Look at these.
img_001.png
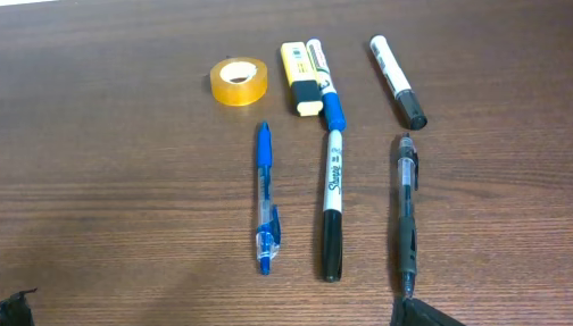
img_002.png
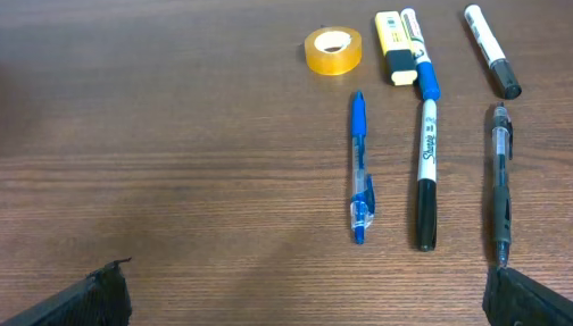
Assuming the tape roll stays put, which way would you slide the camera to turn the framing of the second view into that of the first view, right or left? Right.
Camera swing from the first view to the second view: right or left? Left.
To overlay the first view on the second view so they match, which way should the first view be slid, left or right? Right.
